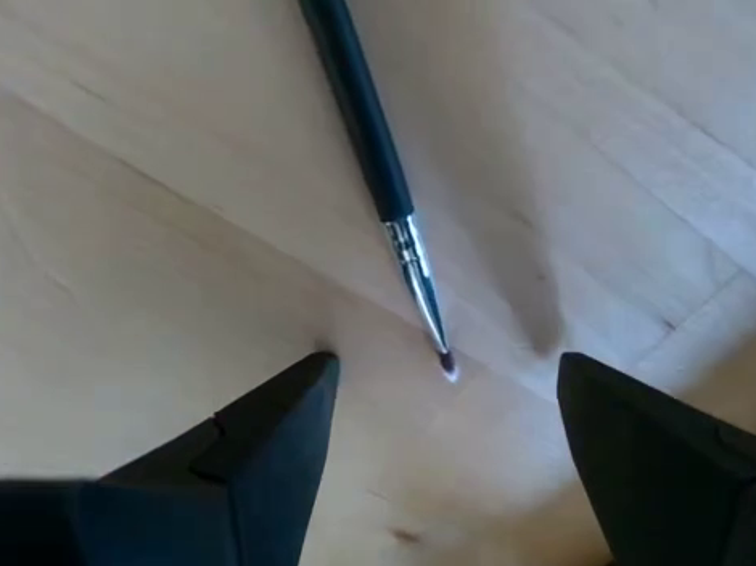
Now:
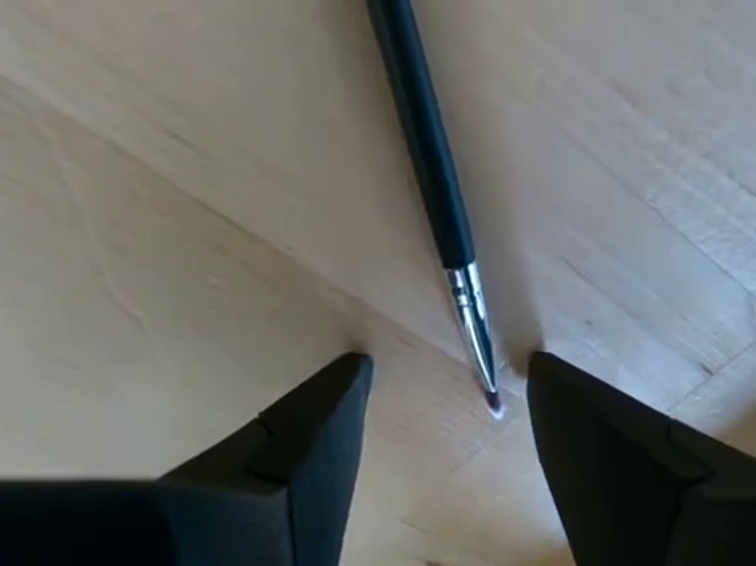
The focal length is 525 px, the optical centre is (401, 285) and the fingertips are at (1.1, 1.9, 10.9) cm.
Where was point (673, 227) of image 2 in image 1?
[625, 172]
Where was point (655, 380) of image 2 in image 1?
[616, 336]
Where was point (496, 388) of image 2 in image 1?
[448, 348]
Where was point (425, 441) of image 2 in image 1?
[383, 408]
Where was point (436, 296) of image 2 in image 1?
[384, 258]
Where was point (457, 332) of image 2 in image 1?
[406, 292]
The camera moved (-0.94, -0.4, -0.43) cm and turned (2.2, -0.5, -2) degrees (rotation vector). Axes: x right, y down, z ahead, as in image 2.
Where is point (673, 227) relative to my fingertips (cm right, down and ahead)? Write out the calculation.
In image 1: (625, 172)
Lens distortion: small
Without the rotation = (625, 172) rotated by (-2.2, 0.5, 2) degrees = (632, 200)
Disparity in x = 632 − 673 = -41 px
Pixels from centre = 632 − 401 = 231 px
Depth = (focal length × move right − pixels from centre × move ahead) ÷ disparity = (525 × (-0.94) − 231 × (-0.43)) ÷ (-41) = (-493.5 − (-99.33)) ÷ (-41) = -394.17 ÷ (-41) = 9.6 cm
Right of the camera = (x − centre x) × depth ÷ focal length = (673 − 401) × 9.6 ÷ 525 = 5.0 cm
Down from the camera = (y − centre y) × depth ÷ focal length = (227 − 285) × 9.6 ÷ 525 = -1.1 cm
From the fingertips = (right, down, depth) − fingertips = (5.0, -1.1, 9.6) − (1.1, 1.9, 10.9) = (3.9, -3.0, -1.3) cm
Would the fingertips close on that exact spot? no
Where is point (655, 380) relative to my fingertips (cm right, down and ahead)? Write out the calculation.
In image 1: (616, 336)
Lens distortion: small
Without the rotation = (616, 336) rotated by (-2.2, 0.5, 2) degrees = (620, 364)
Disparity in x = 620 − 655 = -35 px
Pixels from centre = 620 − 401 = 219 px
Depth = (focal length × move right − pixels from centre × move ahead) ÷ disparity = (525 × (-0.94) − 219 × (-0.43)) ÷ (-35) = (-493.5 − (-94.17)) ÷ (-35) = -399.33 ÷ (-35) = 11.4 cm
Right of the camera = (x − centre x) × depth ÷ focal length = (655 − 401) × 11.4 ÷ 525 = 5.5 cm
Down from the camera = (y − centre y) × depth ÷ focal length = (380 − 285) × 11.4 ÷ 525 = 2.1 cm
From the fingertips = (right, down, depth) − fingertips = (5.5, 2.1, 11.4) − (1.1, 1.9, 10.9) = (4.4, 0.2, 0.5) cm
Would the fingertips close on that exact spot? maybe
